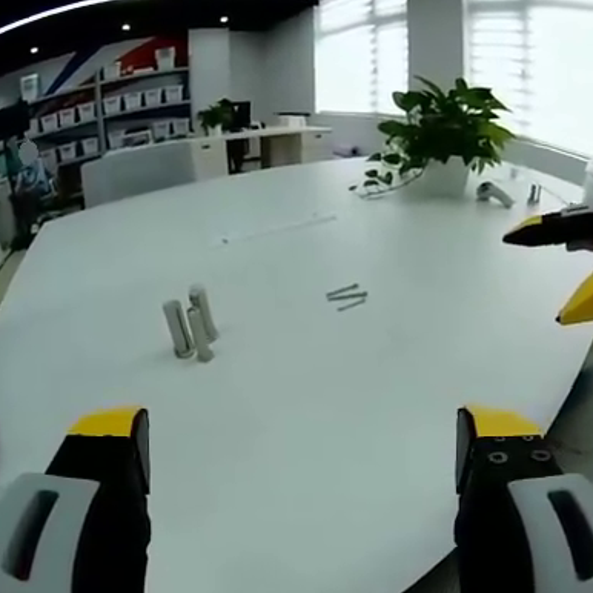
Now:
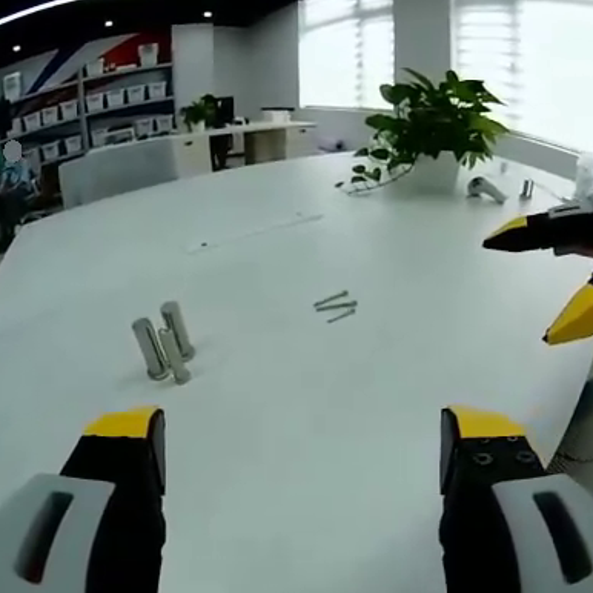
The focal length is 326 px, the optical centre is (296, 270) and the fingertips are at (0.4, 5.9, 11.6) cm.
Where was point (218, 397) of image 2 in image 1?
[238, 377]
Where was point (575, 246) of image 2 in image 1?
[586, 241]
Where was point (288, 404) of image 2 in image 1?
[301, 382]
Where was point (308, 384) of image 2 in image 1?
[320, 365]
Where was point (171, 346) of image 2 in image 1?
[198, 326]
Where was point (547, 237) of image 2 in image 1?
[559, 234]
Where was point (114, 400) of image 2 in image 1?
[140, 377]
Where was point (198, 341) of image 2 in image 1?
[221, 325]
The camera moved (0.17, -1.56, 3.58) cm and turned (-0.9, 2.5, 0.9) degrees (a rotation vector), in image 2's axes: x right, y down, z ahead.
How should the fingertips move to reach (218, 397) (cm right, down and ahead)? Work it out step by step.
Same point in image 1: (238, 377)
Lens distortion: too large to triangulate
Depth by eye ≈ 28.2 cm
Right of the camera ≈ -7.2 cm
Down from the camera ≈ 11.8 cm
From the fingertips = (right, down, depth) - fingertips = (-7.2, 11.8, 28.2) - (0.4, 5.9, 11.6) = (-7.6, 5.9, 16.6) cm
Between the fingers? no
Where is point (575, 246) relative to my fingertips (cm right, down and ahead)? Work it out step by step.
Same point in image 1: (586, 241)
Lens distortion: too large to triangulate
Depth by eye ≈ 20.0 cm
Right of the camera ≈ 23.6 cm
Down from the camera ≈ -2.0 cm
From the fingertips = (right, down, depth) - fingertips = (23.6, -2.0, 20.0) - (0.4, 5.9, 11.6) = (23.2, -7.9, 8.4) cm
Between the fingers? no
